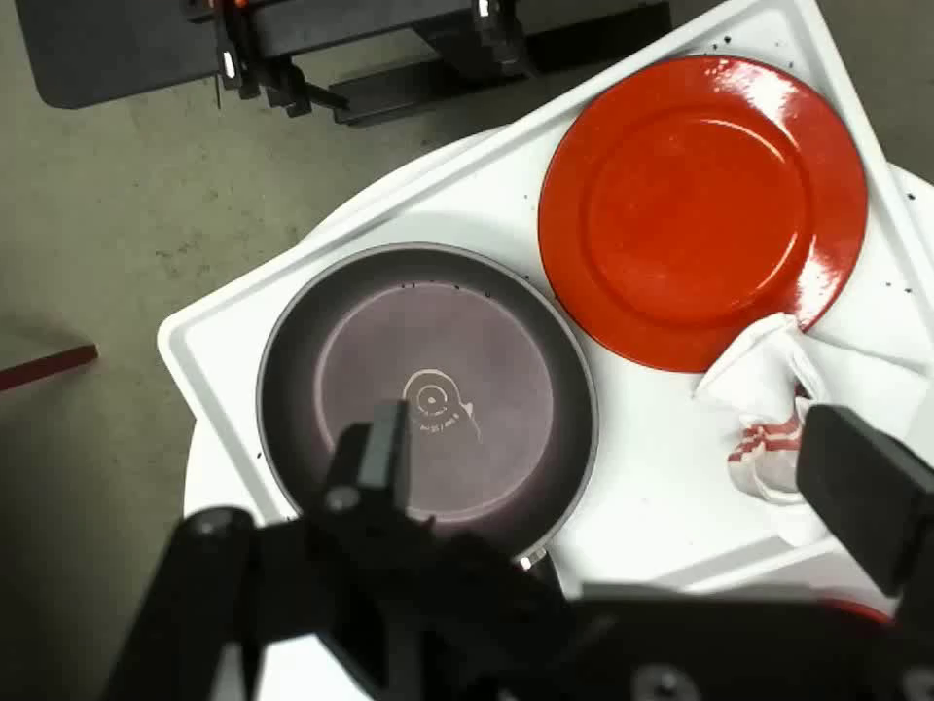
(1) Starting from the centre of the picture, which direction leads toward the white tray at pixel <664, 527>, right or left?
Solution: Right
(2) Pushed sideways the short way to the frame's border, which border does the white tray at pixel <664, 527> hit, right or left?
Solution: Right
